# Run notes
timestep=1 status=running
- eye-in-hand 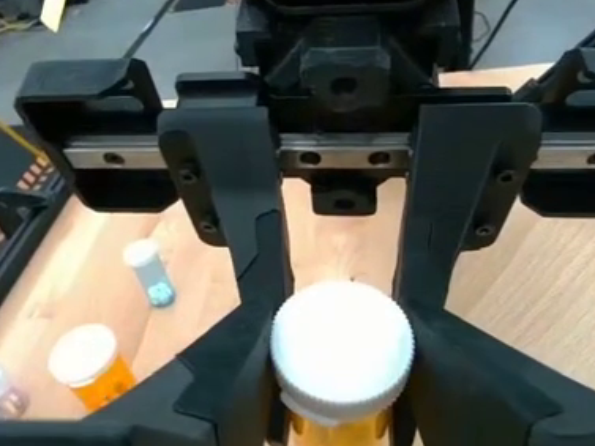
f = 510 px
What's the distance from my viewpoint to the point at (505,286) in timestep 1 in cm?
I'd say 23.1 centimeters.

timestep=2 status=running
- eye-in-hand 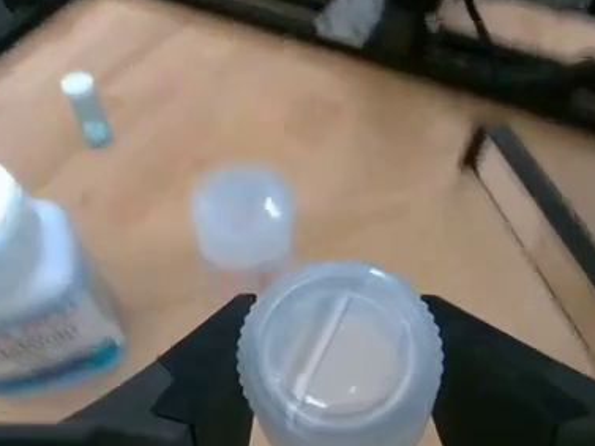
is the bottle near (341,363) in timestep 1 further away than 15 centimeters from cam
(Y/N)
N

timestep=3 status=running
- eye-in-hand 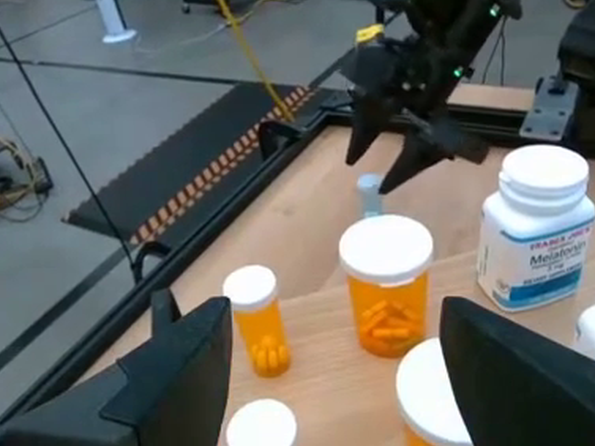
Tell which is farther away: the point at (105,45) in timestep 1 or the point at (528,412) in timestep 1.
I'd go with the point at (105,45) in timestep 1.

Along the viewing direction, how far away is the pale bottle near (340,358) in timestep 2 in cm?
That's 8.4 centimeters.

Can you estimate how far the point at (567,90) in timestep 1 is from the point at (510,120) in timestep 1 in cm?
It comes to 3.0 centimeters.

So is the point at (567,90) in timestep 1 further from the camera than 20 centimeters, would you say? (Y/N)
N

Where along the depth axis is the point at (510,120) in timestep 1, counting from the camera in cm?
Maybe 11.9 centimeters.

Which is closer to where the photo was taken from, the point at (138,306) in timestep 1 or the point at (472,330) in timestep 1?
I'd say the point at (472,330) in timestep 1.

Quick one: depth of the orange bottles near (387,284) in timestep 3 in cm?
23.9 centimeters, roughly.

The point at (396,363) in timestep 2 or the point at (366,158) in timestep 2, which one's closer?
The closer one is the point at (396,363) in timestep 2.

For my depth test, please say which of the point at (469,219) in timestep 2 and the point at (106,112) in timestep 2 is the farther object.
The point at (106,112) in timestep 2 sits farther back.

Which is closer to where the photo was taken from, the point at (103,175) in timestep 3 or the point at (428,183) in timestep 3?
Going with the point at (428,183) in timestep 3.

